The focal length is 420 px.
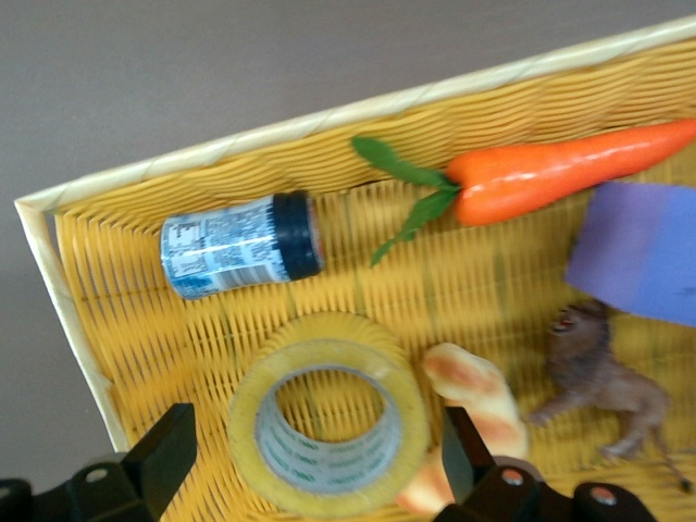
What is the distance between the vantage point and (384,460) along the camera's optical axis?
0.246 metres

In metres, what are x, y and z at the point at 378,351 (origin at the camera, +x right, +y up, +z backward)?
(0.015, -0.048, -0.228)

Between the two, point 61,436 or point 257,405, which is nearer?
point 257,405

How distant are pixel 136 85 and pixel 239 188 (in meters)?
0.103

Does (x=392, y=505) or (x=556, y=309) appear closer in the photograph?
(x=556, y=309)

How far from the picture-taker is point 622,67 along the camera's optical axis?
0.187 m

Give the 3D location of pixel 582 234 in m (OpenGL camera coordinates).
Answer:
(0.138, 0.017, -0.249)

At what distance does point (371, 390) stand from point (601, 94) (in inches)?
8.51

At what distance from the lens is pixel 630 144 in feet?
0.728

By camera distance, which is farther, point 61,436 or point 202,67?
point 61,436

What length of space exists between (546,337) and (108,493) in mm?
249

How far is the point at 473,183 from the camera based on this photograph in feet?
0.711

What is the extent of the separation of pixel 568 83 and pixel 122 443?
0.295m

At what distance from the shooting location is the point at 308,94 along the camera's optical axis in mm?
251

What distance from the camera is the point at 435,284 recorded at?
10.47 inches

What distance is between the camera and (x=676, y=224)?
192mm

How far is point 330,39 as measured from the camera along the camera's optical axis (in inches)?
9.63

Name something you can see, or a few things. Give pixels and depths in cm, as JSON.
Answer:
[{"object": "purple block", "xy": [642, 252], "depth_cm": 19.7}, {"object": "carrot", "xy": [560, 169], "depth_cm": 21.9}, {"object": "striped croissant toy", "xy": [475, 405], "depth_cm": 24.8}, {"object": "little jar", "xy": [241, 245], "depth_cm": 21.4}, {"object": "tape", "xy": [330, 426], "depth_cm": 29.0}]
